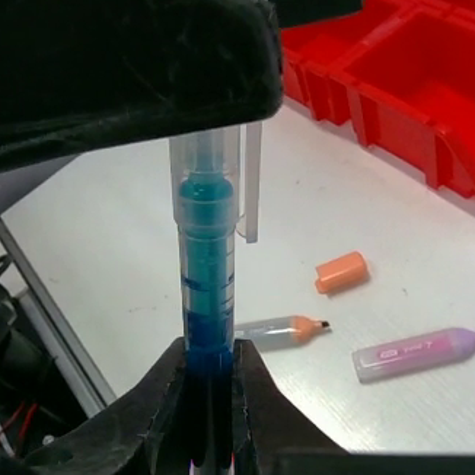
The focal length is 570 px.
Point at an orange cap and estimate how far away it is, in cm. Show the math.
Position in the image: (347, 270)
Edge pixels: (315, 284), (364, 263)
Size in pixels = √((364 − 315)² + (284 − 263)²) = 53 px
Actual size ≈ 4.4 cm
Distance = focal length × actual size ÷ size in pixels = 570 × 4.4 ÷ 53 = 47.3 cm
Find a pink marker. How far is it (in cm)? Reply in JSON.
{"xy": [448, 346], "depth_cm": 41.5}
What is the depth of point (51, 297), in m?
0.59
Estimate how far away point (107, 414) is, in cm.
9.3
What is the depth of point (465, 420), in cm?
39.4
